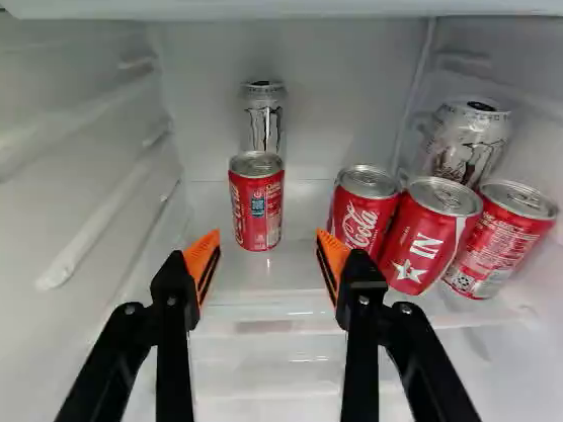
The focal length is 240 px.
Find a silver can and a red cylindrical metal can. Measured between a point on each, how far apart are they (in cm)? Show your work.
Silver can: pixel (466, 133), depth ~ 21.1 cm
Red cylindrical metal can: pixel (439, 211), depth ~ 18.2 cm
Offset in the image plane ~ 8.1 cm
Depth offset = 21.1 - 18.2 = 2.9 cm
Total distance = sqrt(offset in the image plane**2 + depth offset**2) = sqrt(8.1**2 + 2.9**2) = 8.6 cm
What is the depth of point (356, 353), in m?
0.098
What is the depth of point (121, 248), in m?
0.245
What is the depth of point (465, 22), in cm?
27.4
